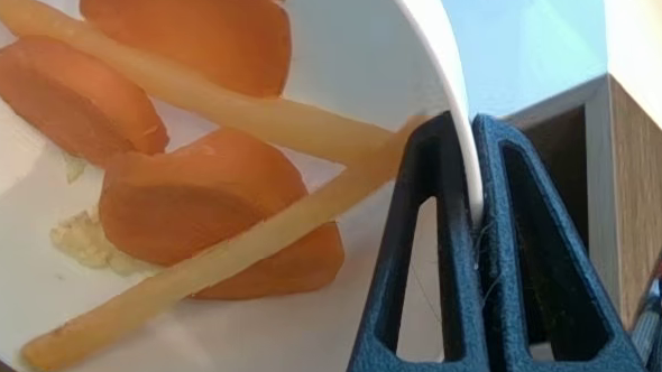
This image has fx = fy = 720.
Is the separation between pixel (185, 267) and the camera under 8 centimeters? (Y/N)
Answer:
N
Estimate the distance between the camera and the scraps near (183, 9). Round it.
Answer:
15 centimeters
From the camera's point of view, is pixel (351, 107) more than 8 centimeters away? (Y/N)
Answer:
Y
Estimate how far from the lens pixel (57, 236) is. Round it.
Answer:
17 centimeters
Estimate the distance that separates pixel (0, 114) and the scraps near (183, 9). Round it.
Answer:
5 centimeters
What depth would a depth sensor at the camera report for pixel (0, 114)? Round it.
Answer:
16 centimeters
